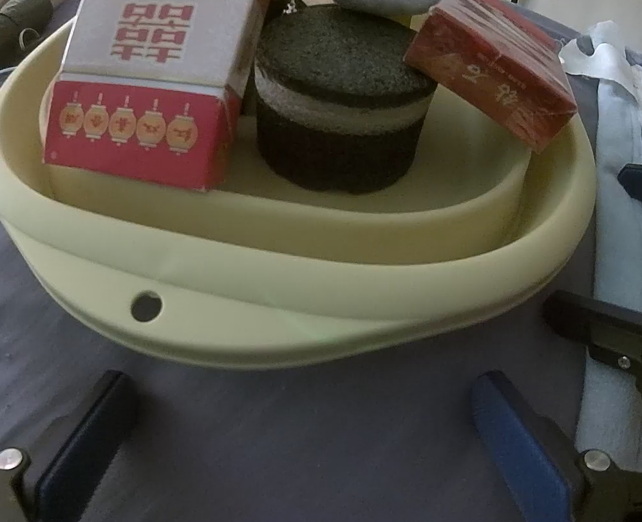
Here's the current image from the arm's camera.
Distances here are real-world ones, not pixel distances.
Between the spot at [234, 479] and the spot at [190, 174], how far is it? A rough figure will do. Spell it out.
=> Eighty-three millimetres
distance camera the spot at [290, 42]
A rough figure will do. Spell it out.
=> One hundred eight millimetres
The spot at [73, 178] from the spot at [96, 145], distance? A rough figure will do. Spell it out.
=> Sixteen millimetres
